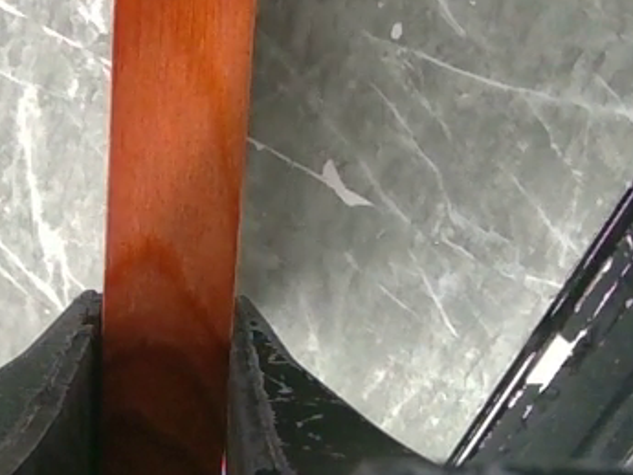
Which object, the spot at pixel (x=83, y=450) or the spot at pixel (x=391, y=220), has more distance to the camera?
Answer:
the spot at pixel (x=391, y=220)
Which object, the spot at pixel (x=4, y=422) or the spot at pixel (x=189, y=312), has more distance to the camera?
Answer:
the spot at pixel (x=189, y=312)
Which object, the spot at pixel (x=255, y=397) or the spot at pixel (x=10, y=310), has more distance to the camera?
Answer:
the spot at pixel (x=10, y=310)
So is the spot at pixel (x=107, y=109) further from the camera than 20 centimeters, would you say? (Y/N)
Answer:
Y
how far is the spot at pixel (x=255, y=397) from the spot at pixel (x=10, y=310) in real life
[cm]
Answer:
42.7 centimeters
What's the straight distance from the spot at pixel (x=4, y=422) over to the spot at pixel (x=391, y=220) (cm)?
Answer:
35.1 centimeters
